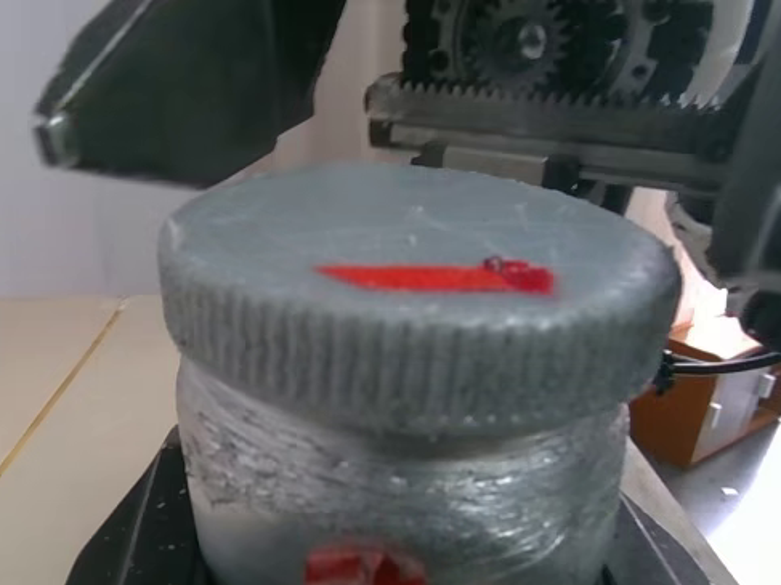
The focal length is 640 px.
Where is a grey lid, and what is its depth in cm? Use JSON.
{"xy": [395, 361], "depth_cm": 4.9}
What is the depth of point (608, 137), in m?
0.10
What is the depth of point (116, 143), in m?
0.07
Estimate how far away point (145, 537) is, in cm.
6.4
